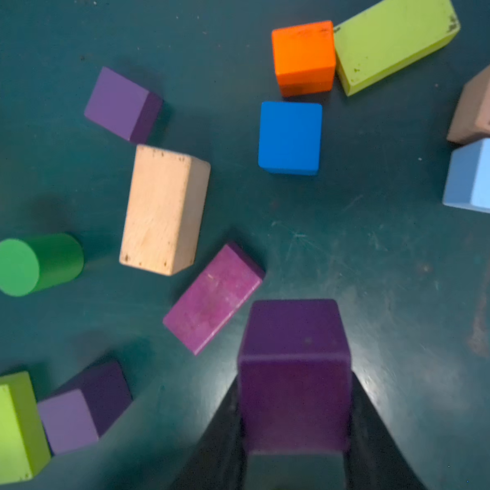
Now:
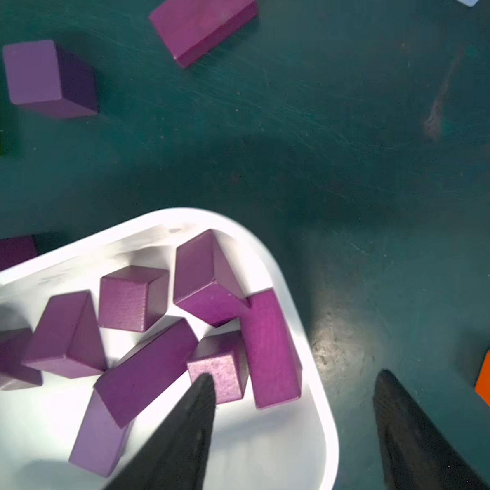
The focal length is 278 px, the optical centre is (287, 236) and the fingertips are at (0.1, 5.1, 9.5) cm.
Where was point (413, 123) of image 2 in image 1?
[458, 344]
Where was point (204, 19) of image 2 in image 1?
[215, 312]
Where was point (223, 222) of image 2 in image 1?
out of view
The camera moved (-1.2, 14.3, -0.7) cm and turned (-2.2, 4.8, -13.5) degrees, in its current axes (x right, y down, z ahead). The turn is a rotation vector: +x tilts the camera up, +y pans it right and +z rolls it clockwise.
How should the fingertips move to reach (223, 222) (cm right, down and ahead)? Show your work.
Same point in image 1: out of view, so can't triangulate
Estimated depth ≈ 12.3 cm
Right of the camera = (x − centre x) × depth / focal length = (223 − 287) × 12.3 / 278 = -2.8 cm
Down from the camera = (y − centre y) × depth / focal length = (222 − 236) × 12.3 / 278 = -0.6 cm
From the fingertips = (right, down, depth) − fingertips = (-2.8, -0.6, 12.3) − (0.1, 5.1, 9.5) = (-2.9, -5.7, 2.8) cm
Between the fingers? no
